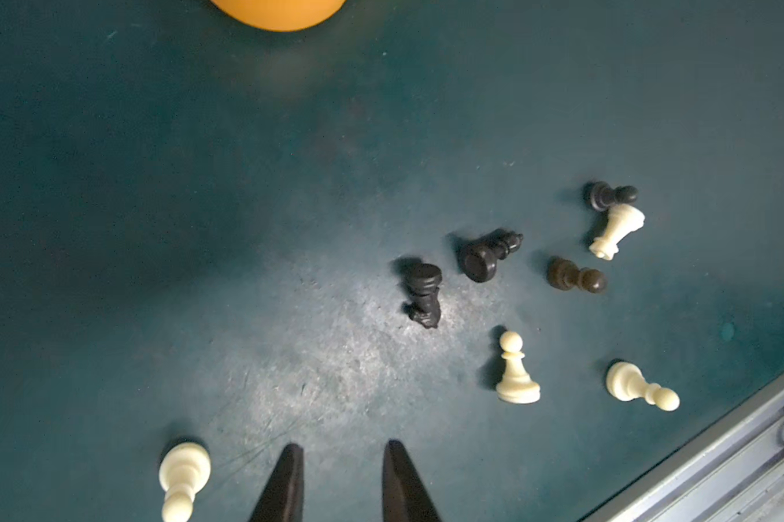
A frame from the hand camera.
Query: Is it untrue that the cream-white turned pawn near <626, 384> is not right of the toppled white pawn near <187, 466>?
Result: yes
Query: In a horizontally flipped copy of this photo, which side of the toppled white pawn near <187, 466> would the cream-white turned pawn near <626, 384> be on: right or left?
Result: left
Query: Scrolling through this picture from its upper end, which of the toppled white pawn near <187, 466> or the cream-white turned pawn near <626, 384> do you come across first?
Result: the cream-white turned pawn
Query: Discarding the one that sits lower in the picture, which of the cream-white turned pawn near <626, 384> or the toppled white pawn near <187, 466> is kept?
Result: the cream-white turned pawn
